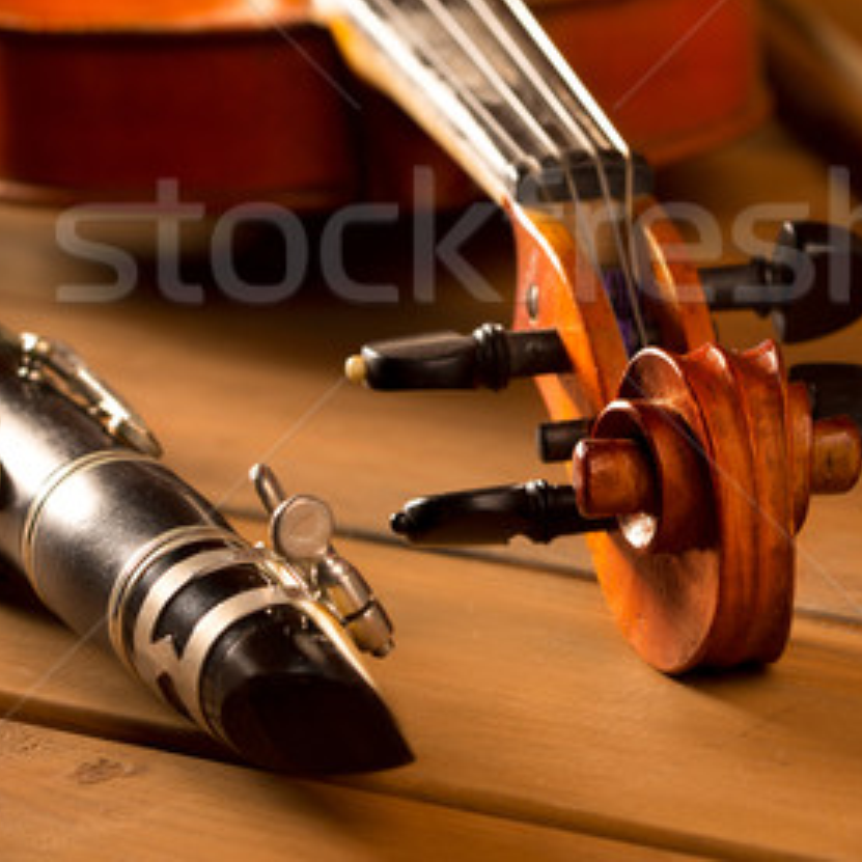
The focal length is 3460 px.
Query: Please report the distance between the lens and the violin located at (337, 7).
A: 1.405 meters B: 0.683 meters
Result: B: 0.683 meters
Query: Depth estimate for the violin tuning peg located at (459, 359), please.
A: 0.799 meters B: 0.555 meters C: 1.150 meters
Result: B: 0.555 meters
